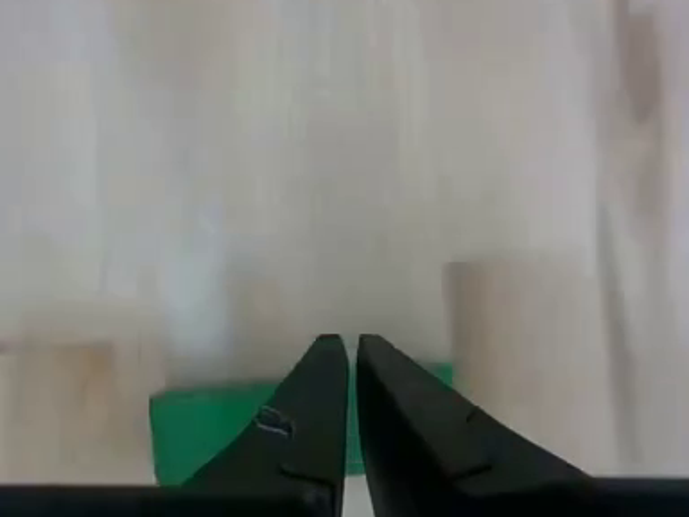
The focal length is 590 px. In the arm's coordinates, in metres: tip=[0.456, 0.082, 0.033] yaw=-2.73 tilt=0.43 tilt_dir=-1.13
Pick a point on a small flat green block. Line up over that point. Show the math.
Small flat green block: at (205, 431)
Going straight down, the gripper lands at: (349, 349)
Error right in the picture ≈ -0.035 m
Error up in the picture ≈ -0.020 m
Picture right, in the arm's axes = (cos(yaw), sin(yaw)) = (cos(-2.73), sin(-2.73)) = (-0.916, -0.400)
Picture up, in the arm's axes = (-sin(yaw), cos(yaw)) = (0.400, -0.916)
Move = error right × picture right + error up × picture up = -0.035 × (-0.916, -0.400) + (-0.020) × (0.400, -0.916) = (0.024, 0.032) m
Target = tip + move = (0.456, 0.082) + (0.024, 0.032) = (0.480, 0.114) m
Length of the move = √(0.024² + 0.032²) = 0.040 m
Lined up before moving (within 0.02 m)? 0.040 ≥ 0.02, so no
